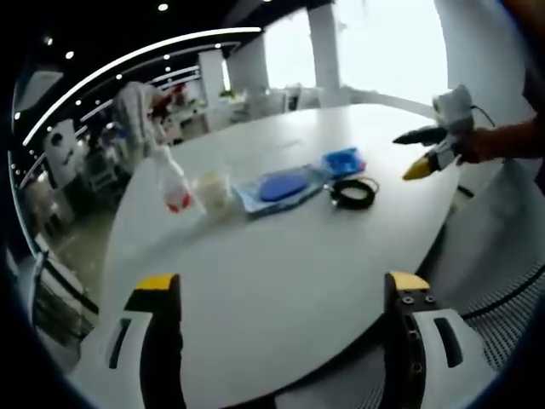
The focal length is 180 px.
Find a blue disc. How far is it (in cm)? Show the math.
Position in the image: (281, 187)
Edges: (259, 193), (305, 178)
Span in pixels = √((305 − 259)² + (193 − 178)²) = 48 px
Actual span ≈ 11.6 cm
Depth = focal length × actual span ÷ span in pixels = 180 × 11.6 ÷ 48 = 43.5 cm
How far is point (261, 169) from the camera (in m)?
0.53
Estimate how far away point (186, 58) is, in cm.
366.9
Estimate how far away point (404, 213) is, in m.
0.31
